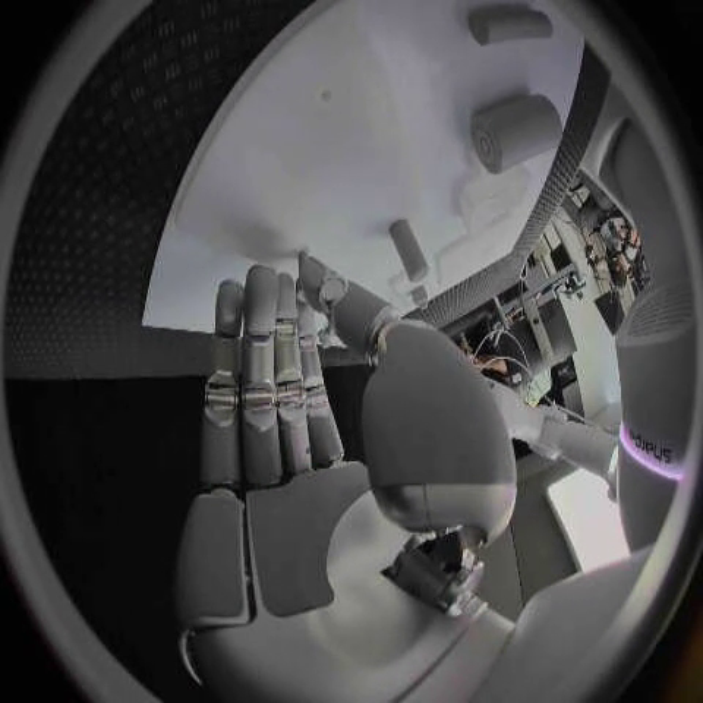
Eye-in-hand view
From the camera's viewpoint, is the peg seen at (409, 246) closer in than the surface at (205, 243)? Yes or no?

No

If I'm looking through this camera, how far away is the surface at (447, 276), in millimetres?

282mm or so.

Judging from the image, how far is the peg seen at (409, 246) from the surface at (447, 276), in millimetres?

Approximately 198mm.

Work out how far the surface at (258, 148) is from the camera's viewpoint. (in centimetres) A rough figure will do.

I'd say 7cm.

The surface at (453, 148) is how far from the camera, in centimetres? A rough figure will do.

I'd say 9cm.

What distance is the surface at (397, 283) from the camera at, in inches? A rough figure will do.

Around 10in.

